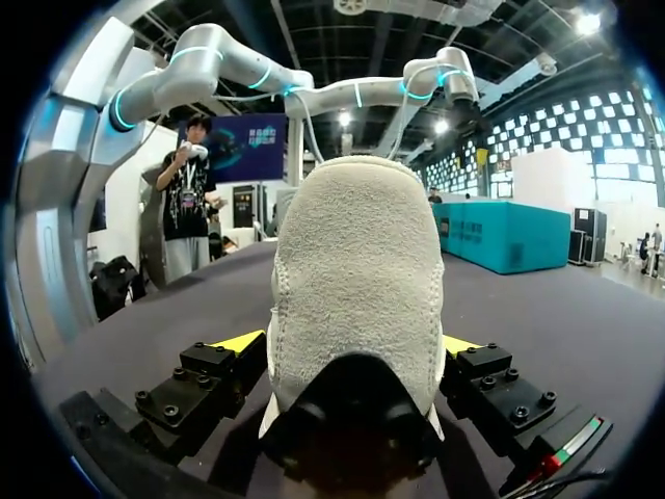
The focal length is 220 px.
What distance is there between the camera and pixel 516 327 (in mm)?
169

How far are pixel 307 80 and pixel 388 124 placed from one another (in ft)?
21.525

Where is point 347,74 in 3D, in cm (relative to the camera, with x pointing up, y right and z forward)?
(434.4, 2.2, 391.7)

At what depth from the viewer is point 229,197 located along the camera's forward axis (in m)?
4.150

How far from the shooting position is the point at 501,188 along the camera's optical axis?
15.751 feet

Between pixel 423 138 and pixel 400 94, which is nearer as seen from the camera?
pixel 400 94

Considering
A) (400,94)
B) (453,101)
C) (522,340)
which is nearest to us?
(522,340)

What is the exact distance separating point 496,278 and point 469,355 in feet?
1.134

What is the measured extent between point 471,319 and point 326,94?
0.688 meters

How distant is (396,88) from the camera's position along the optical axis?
0.515 m

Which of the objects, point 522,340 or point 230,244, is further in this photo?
point 230,244

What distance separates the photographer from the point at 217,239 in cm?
325.1

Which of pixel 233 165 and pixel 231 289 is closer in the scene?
pixel 231 289

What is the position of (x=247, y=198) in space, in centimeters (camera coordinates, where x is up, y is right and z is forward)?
(124.0, -212.9, 426.3)

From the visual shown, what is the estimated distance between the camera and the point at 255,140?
1.566m

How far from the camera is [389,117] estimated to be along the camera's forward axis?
18.492ft

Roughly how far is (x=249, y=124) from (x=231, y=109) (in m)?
4.284

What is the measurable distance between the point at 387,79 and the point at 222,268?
708 millimetres

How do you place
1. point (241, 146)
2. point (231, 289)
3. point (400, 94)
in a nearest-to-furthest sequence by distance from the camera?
point (231, 289)
point (400, 94)
point (241, 146)

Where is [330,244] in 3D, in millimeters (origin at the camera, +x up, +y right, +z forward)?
(3, -4, 55)

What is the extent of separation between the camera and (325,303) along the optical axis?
52mm

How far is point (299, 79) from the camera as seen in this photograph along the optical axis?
50.8cm

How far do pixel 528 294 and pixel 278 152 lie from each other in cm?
190.1
